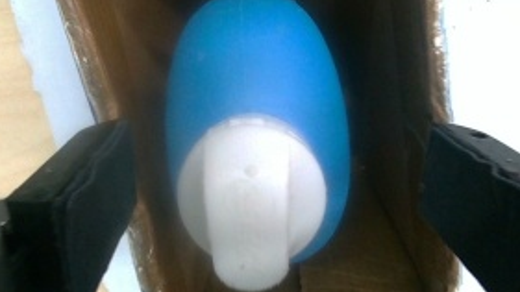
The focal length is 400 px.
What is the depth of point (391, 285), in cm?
14.2
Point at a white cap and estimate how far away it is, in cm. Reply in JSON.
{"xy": [250, 185], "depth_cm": 7.7}
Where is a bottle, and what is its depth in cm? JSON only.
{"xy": [256, 119], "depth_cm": 8.8}
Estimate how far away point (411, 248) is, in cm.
14.9
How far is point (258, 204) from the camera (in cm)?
7.7
